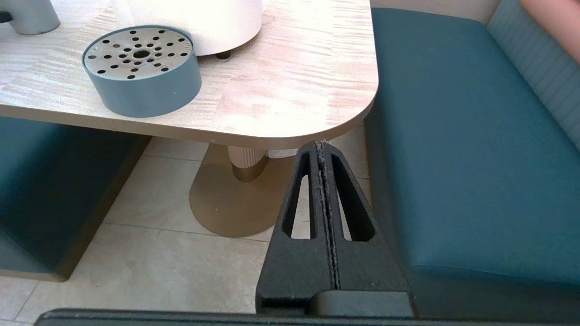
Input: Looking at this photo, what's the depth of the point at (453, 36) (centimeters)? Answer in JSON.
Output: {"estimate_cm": 114.0}
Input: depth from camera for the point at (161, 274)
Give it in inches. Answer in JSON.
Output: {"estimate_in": 36.8}
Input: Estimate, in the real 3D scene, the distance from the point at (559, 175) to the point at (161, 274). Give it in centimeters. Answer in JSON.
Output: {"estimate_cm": 114.9}
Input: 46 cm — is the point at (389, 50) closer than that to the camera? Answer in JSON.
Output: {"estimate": false}
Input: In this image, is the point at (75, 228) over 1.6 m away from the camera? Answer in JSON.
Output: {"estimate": false}
